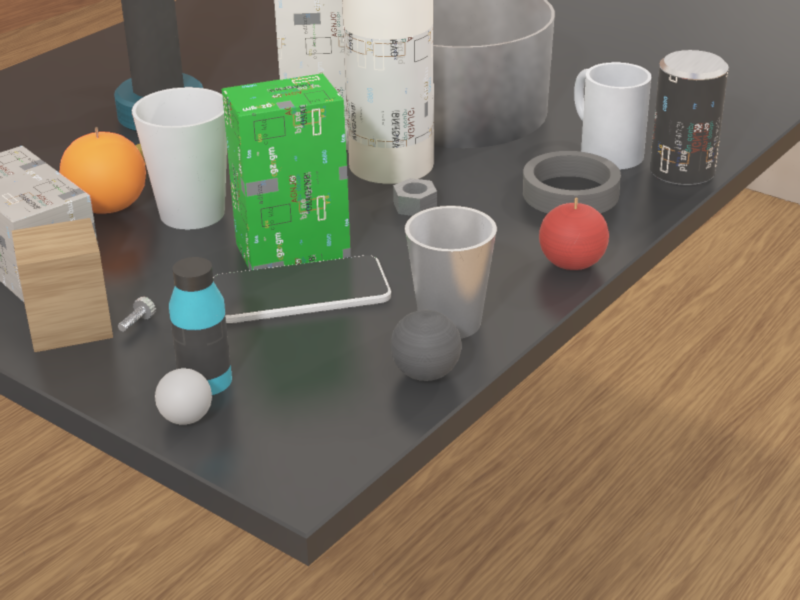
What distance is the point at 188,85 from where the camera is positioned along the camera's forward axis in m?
1.493

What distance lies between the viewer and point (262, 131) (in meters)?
1.144

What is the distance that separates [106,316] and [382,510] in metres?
1.165

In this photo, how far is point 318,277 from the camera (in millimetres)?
1196

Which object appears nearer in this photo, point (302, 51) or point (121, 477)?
point (302, 51)

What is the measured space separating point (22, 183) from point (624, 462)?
4.557 ft

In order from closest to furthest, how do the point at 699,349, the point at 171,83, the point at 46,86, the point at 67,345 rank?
1. the point at 67,345
2. the point at 171,83
3. the point at 46,86
4. the point at 699,349

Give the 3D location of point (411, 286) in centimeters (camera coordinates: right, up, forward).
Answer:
(1.0, 1.2, 119.6)

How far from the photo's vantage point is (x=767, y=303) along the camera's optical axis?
272.6cm

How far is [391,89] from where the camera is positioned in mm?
1307

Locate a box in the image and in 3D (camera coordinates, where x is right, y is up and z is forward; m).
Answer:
[288, 171], at (-0.098, 0.113, 1.172)

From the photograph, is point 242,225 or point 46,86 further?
point 46,86

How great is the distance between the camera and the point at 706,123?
1.307 metres

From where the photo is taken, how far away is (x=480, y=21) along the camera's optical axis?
1.549 meters

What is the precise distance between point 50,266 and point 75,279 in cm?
2.4

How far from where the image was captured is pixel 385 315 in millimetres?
1157

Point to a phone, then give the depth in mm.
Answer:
(302,288), 1181 mm

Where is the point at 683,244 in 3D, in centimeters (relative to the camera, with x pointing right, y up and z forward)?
(62.1, 12.1, 293.1)

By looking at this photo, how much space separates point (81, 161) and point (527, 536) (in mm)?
1143
